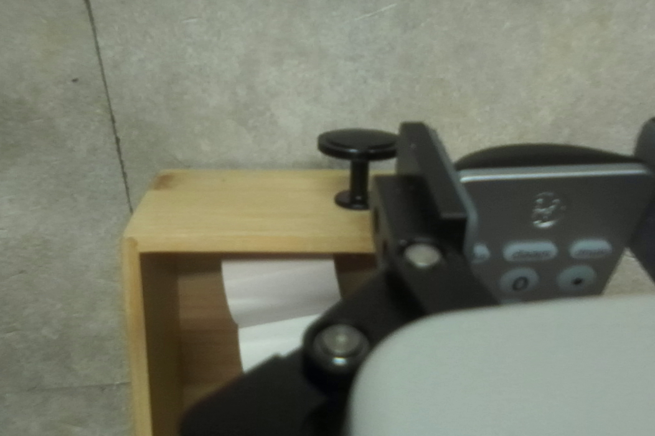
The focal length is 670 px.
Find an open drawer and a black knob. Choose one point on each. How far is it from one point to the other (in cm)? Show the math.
Open drawer: pixel (242, 213), depth ≈ 23.8 cm
Black knob: pixel (359, 147), depth ≈ 23.0 cm
Difference across the image ≈ 4.7 cm
Depth difference = 23.8 - 23.0 = 0.8 cm
Total distance = sqrt(difference across the image^2 + depth difference^2) = sqrt(4.7^2 + 0.8^2) = 4.8 cm
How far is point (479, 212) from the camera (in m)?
0.159
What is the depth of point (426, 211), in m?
0.128
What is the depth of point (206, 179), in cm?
27.0
